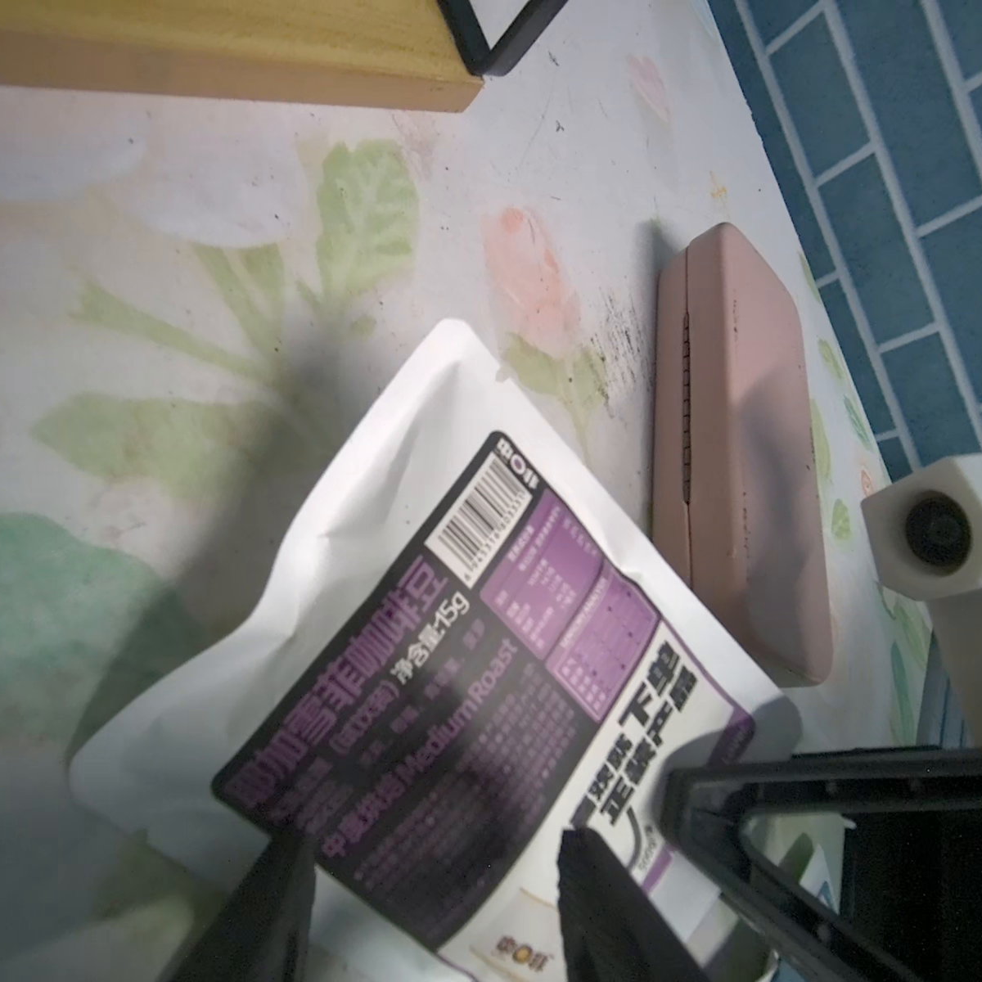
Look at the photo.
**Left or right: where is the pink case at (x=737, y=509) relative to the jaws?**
Easy: right.

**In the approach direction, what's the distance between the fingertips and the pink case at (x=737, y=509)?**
3.5 inches more.

